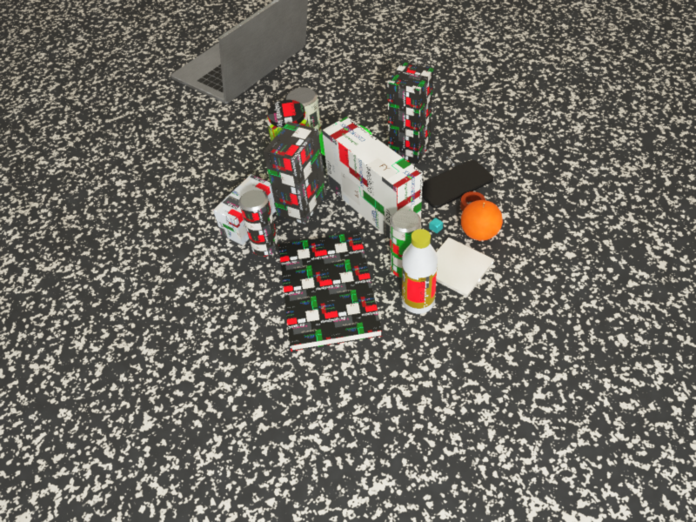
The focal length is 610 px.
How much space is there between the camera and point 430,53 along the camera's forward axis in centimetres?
158.9

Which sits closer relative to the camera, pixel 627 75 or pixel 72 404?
pixel 72 404

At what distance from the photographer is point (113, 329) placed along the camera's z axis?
109.9 centimetres

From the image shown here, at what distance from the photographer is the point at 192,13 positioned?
1799 millimetres

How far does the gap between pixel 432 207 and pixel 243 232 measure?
0.38 metres

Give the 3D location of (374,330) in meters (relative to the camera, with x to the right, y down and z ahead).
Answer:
(0.045, 0.118, 1.041)

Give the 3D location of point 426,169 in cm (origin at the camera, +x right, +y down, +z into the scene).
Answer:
(16.9, -19.7, 131.2)

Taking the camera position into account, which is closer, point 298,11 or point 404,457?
point 404,457

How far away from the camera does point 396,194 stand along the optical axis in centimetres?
107.5

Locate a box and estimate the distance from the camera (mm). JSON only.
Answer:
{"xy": [410, 110], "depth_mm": 1224}

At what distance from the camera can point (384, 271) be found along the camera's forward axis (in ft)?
3.75

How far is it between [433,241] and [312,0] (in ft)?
3.26

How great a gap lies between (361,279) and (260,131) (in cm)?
51.5

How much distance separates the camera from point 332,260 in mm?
1144

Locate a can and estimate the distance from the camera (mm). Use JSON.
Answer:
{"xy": [258, 222], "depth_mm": 1106}

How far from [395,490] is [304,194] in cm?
56.8

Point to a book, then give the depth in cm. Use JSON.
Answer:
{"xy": [328, 291], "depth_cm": 109.9}

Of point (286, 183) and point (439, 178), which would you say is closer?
point (286, 183)

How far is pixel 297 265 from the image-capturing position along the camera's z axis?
114.2cm

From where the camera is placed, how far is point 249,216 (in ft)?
3.59
